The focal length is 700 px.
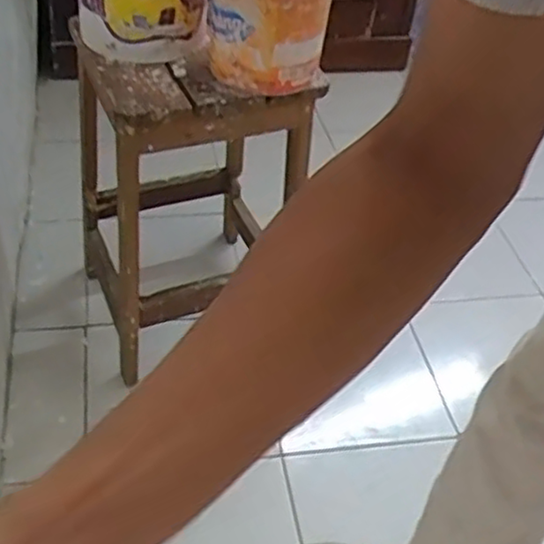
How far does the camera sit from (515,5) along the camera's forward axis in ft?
0.839

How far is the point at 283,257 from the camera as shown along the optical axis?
325 millimetres

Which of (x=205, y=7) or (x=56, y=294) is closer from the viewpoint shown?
(x=205, y=7)

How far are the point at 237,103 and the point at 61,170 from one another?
0.649 metres

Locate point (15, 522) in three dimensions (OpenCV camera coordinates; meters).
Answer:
(-0.108, 0.105, 0.291)

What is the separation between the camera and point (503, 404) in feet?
2.189

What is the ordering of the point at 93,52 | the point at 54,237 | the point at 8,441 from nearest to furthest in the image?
the point at 93,52
the point at 8,441
the point at 54,237

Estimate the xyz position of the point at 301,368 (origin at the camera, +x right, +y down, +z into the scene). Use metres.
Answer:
(0.014, 0.044, 0.326)

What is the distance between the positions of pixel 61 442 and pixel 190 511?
80.5cm

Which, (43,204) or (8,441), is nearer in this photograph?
(8,441)

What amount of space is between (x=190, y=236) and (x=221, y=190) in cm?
15.1

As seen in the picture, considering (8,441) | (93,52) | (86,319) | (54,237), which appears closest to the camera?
(93,52)

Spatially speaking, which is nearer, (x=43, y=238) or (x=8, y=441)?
(x=8, y=441)

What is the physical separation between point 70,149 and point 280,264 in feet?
4.009

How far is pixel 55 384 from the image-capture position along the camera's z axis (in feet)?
3.677

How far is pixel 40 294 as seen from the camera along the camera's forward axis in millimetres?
1246

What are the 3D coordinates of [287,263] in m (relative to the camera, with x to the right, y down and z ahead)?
(0.007, -0.004, 0.323)

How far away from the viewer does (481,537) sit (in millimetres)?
771

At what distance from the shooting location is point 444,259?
0.349 m

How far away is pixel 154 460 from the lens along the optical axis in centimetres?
29.7

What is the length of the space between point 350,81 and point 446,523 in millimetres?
1484

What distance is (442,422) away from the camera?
3.675ft
